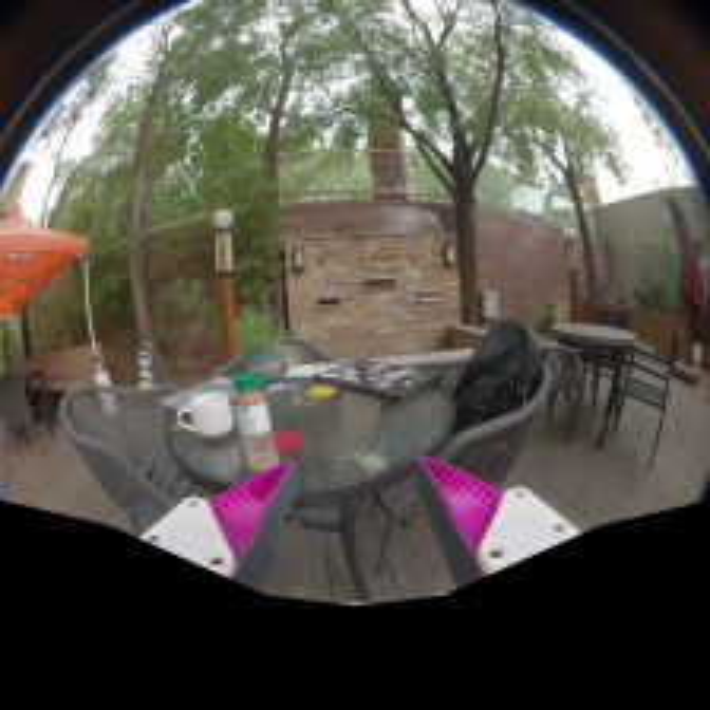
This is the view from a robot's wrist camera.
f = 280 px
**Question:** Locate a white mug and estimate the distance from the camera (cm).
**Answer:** (207,413), 49.2 cm

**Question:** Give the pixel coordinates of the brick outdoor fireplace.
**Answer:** (372,280)

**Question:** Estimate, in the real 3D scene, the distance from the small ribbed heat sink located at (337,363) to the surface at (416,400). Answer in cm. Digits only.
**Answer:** Small ribbed heat sink not found.

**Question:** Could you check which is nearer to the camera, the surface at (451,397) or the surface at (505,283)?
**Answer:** surface at (451,397)

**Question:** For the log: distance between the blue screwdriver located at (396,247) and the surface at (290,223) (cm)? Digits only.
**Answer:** No blue screwdriver visible.

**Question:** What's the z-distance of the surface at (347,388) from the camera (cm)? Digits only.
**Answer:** 79.3

